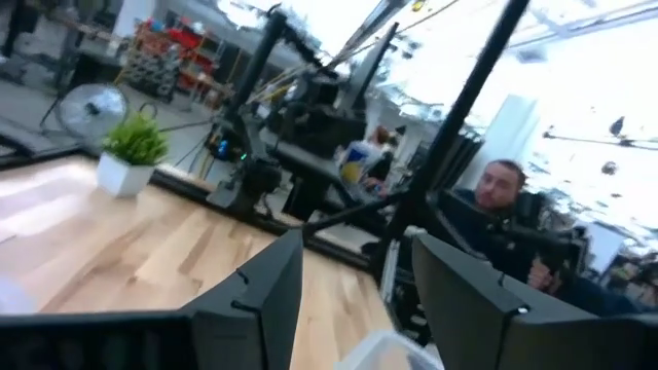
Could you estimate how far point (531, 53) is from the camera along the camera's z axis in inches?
144.74

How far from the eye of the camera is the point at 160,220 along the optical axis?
1.750ft

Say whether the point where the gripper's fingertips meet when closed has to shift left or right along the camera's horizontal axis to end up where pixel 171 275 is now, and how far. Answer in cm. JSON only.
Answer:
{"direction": "left", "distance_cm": 21.7}

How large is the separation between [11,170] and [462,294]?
66.9 centimetres

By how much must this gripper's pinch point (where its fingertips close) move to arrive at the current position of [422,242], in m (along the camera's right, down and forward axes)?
(0.016, -0.003, -0.012)

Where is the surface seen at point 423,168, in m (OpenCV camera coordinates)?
(0.209, -0.046, 0.765)

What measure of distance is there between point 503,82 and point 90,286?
14.448ft

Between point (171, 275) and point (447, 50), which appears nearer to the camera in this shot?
point (171, 275)

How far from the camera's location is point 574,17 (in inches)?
129.08

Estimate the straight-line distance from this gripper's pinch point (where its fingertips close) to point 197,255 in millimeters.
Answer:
439

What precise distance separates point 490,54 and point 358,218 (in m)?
0.458

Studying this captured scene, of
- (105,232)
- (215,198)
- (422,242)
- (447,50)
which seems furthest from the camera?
(447,50)

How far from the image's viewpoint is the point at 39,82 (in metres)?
3.225

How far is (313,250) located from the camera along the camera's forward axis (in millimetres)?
701

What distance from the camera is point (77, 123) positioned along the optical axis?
102.98 inches

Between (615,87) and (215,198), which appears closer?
(215,198)

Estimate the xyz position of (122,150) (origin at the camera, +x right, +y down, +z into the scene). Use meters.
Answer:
(-0.378, -0.068, 0.597)

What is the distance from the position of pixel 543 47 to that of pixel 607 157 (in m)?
1.344

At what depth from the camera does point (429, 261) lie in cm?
9.1

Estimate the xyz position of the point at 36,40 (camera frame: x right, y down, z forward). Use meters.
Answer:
(-2.842, -1.418, 3.169)

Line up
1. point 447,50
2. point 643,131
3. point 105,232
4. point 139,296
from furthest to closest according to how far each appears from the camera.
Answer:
point 447,50 > point 643,131 > point 105,232 > point 139,296

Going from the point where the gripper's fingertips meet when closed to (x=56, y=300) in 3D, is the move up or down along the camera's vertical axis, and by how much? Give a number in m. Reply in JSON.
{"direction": "down", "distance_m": 0.093}

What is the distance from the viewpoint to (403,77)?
395.9 centimetres

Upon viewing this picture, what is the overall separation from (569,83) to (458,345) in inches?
171.94

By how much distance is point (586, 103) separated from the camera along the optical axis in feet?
11.146

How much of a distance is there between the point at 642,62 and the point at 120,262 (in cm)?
427.6

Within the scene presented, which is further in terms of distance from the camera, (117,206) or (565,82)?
(565,82)
